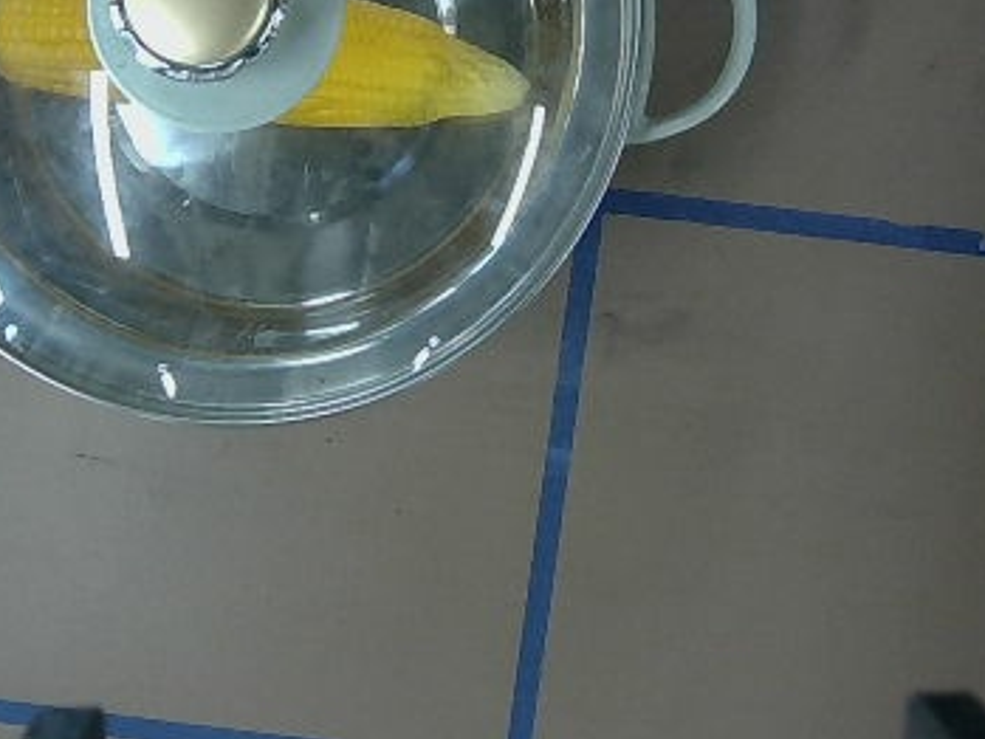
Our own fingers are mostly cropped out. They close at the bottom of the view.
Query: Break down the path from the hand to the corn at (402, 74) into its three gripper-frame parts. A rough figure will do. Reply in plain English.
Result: Shift 1 centimeter left, 9 centimeters up and 28 centimeters forward.
